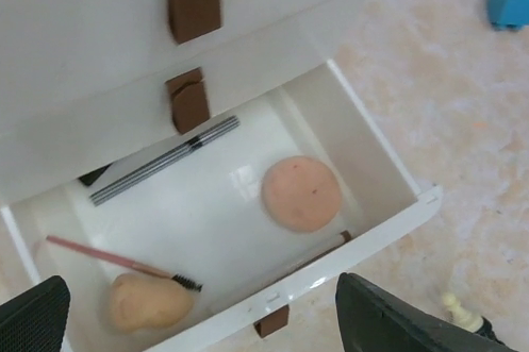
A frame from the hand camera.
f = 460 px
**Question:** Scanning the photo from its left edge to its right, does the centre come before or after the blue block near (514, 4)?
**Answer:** Before

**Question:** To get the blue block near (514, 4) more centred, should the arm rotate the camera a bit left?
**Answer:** No

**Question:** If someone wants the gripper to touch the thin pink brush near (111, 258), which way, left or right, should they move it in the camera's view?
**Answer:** Left

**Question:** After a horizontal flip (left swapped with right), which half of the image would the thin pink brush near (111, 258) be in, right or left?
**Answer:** Right

